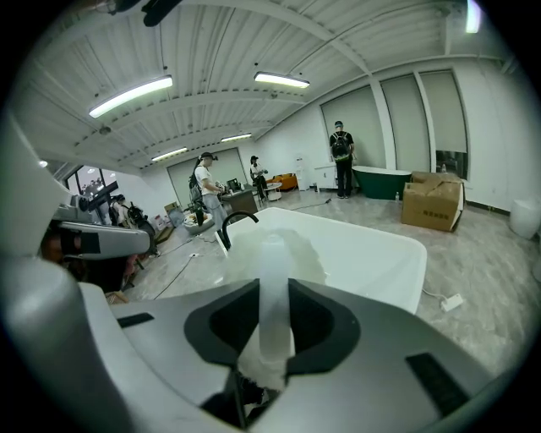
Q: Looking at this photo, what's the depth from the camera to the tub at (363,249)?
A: 67 cm
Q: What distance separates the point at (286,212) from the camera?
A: 126 cm
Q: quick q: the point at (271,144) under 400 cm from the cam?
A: no
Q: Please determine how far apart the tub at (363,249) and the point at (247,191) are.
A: 197 cm
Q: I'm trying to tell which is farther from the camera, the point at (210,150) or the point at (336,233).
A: the point at (210,150)
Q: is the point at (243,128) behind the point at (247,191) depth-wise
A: yes
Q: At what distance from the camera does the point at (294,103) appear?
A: 313 cm
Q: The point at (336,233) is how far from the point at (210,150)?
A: 602 cm
